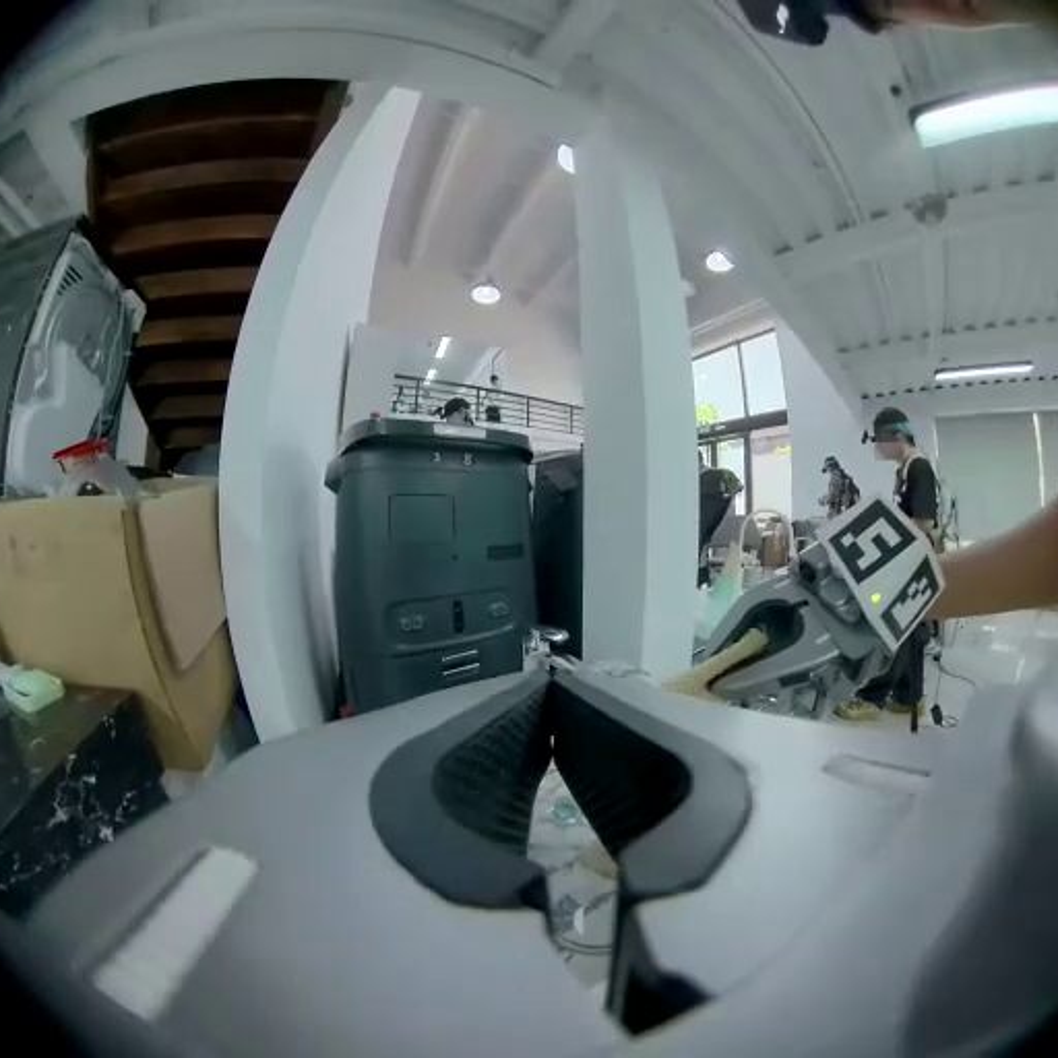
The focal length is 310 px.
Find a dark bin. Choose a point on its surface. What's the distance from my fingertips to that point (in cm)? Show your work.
Where the fingertips would meet: at (577, 667), depth ≈ 11.0 cm
Dark bin: at (430, 575), depth ≈ 72.8 cm
Ahead = object depth - fingertip depth = 72.8 - 11.0 = 61.8 cm
Right of the fingertips ≈ -31.5 cm
Down from the fingertips ≈ 7.3 cm
Distance = √(ahead² + right² + down²) = √(61.8² + (-31.5)² + 7.3²) = 69.7 cm
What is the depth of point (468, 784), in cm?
6.2
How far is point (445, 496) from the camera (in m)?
0.75
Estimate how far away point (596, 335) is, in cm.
80.1
